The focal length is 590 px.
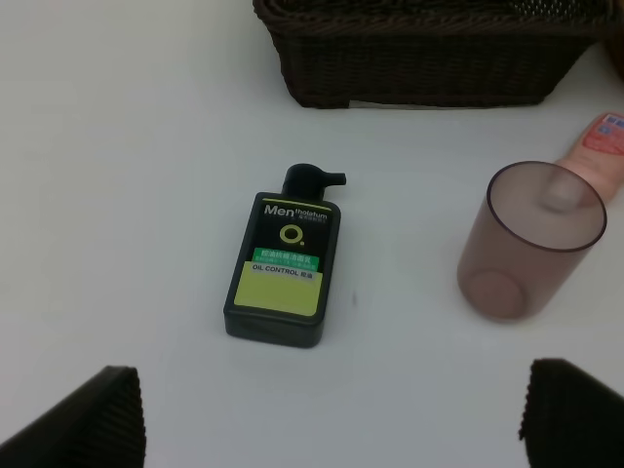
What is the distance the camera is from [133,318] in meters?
0.398

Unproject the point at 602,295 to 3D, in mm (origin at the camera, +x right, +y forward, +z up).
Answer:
(204, 428, -42)

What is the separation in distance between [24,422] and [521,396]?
305 mm

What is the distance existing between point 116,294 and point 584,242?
0.985ft

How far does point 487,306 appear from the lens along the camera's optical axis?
15.72 inches

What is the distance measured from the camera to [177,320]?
0.399 m

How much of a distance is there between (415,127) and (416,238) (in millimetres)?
122

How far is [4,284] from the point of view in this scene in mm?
408

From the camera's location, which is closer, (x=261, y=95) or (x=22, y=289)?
(x=22, y=289)

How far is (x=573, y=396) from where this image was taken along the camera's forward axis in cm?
10.2

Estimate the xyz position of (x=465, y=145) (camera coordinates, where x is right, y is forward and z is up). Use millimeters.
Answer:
(128, 512, 79)

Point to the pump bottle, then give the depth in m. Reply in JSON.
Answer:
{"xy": [284, 265], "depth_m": 0.386}

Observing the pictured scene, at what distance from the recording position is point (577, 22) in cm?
45.6

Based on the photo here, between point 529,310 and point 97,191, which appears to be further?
point 97,191

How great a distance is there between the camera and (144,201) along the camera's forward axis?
457 mm

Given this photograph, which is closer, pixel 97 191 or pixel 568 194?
pixel 568 194

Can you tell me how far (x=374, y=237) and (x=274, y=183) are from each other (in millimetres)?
93

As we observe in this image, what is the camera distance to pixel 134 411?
0.382ft
